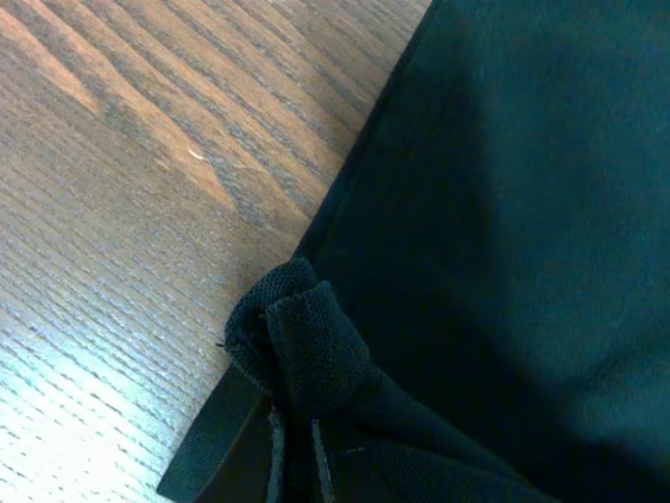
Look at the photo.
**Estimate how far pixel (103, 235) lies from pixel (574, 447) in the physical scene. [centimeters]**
Around 19.4 centimeters.

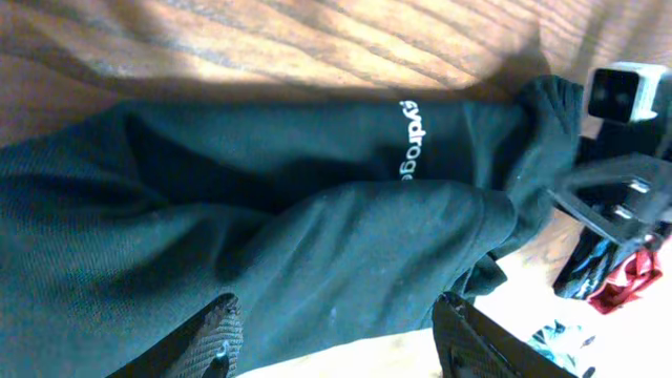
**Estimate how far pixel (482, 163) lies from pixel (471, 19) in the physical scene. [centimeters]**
Around 9.5 centimeters.

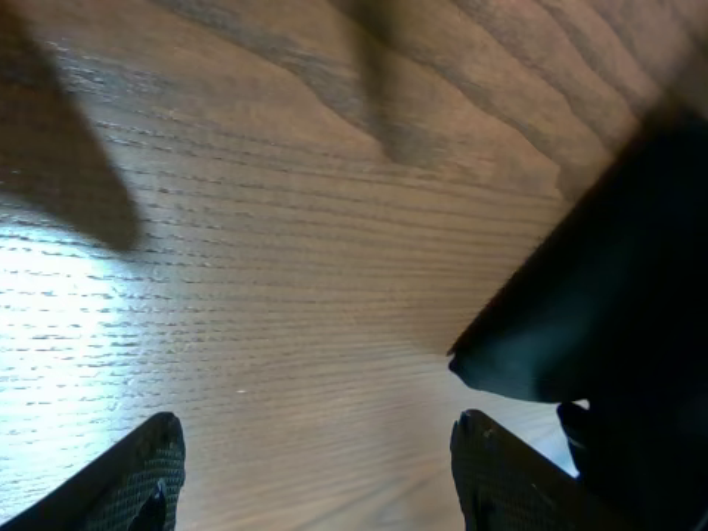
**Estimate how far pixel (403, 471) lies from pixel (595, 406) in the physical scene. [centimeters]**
Around 10.8 centimeters.

